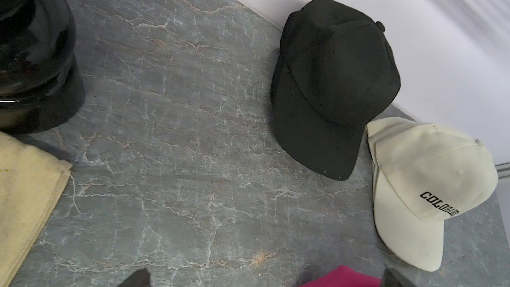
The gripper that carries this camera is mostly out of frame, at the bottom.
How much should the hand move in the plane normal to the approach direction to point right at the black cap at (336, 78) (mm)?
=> You'd move 101 mm right and 29 mm up.
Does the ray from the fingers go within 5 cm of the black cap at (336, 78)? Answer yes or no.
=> no
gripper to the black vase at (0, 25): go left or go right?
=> My answer: left.
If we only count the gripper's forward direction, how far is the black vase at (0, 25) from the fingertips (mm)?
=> It's 97 mm.
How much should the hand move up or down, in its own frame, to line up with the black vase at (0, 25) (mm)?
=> Go 88 mm up.
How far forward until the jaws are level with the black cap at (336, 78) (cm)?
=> Around 25.0 cm to go.
